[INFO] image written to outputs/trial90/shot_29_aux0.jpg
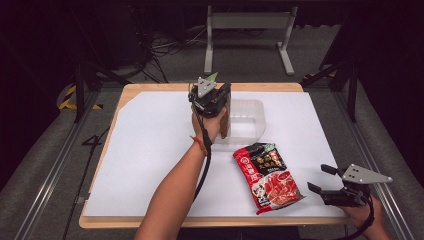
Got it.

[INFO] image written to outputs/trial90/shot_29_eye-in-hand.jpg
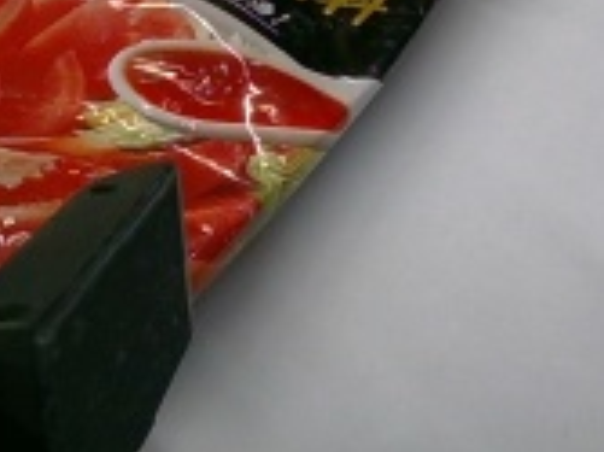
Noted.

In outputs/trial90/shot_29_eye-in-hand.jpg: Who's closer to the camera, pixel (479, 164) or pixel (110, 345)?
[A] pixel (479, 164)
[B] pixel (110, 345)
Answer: B
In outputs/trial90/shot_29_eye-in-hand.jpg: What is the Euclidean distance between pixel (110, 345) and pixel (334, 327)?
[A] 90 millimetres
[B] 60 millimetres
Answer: A
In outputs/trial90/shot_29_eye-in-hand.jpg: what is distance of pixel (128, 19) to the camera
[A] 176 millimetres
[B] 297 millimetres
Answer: A
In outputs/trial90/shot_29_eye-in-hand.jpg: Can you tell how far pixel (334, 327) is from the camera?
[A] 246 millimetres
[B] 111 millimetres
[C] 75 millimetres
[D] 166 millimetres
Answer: D
